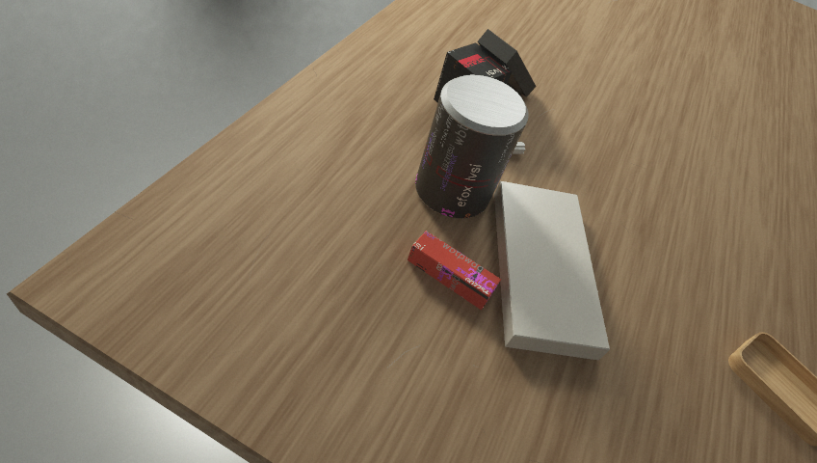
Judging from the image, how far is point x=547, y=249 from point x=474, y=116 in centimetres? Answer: 13.6 cm.
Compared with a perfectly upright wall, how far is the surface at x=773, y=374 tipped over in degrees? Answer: 90 deg.
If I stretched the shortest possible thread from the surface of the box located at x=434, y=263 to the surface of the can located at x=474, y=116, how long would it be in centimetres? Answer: 4.0 cm.
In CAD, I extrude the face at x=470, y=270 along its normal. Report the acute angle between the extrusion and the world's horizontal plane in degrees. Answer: 90 deg.
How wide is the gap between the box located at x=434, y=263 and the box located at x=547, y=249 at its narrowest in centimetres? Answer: 0.7 cm.
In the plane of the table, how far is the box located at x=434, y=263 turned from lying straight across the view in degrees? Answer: 34 deg.
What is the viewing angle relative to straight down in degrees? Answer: 40 deg.
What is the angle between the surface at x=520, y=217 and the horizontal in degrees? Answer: 0 deg.
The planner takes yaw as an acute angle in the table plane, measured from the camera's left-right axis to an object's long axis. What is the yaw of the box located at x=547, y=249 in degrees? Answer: 87 deg.
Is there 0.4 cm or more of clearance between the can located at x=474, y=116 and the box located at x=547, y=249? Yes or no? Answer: Yes.
